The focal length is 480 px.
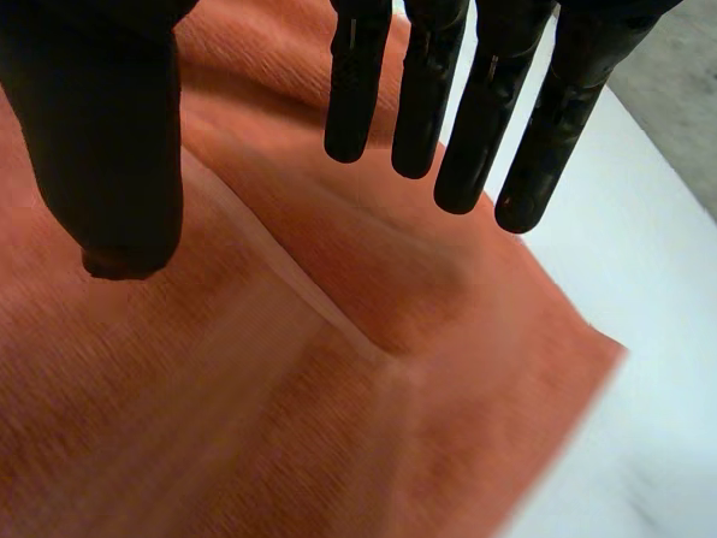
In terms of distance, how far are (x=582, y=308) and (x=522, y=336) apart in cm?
7.0

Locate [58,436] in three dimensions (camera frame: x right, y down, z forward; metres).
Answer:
(-0.079, 0.044, 0.124)

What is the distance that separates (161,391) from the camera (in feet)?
0.461

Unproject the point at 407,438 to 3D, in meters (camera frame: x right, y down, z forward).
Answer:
(0.017, 0.061, 0.171)

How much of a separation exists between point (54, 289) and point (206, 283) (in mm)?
45

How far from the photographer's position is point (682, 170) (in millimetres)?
499

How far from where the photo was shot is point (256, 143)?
0.661 feet

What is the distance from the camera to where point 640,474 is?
0.753 feet

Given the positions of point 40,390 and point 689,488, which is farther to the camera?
point 689,488

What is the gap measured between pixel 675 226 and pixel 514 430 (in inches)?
12.99

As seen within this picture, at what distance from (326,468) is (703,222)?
49.3cm

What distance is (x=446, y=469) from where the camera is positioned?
17.3cm

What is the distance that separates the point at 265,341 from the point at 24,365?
69 mm

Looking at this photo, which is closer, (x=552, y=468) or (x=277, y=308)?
(x=277, y=308)

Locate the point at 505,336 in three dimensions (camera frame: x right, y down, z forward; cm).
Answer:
(6.8, 3.1, 21.9)

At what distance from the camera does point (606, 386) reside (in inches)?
9.81

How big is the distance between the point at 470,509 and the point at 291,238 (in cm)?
12.0

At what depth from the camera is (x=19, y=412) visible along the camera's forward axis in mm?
123

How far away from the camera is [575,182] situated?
35.1 centimetres

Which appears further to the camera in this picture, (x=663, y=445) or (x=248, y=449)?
(x=663, y=445)

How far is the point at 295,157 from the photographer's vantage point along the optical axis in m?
0.207

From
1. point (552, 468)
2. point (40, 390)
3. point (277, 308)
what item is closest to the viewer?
point (40, 390)

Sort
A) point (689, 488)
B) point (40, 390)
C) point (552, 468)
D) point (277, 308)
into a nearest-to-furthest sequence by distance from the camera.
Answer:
point (40, 390) < point (277, 308) < point (552, 468) < point (689, 488)
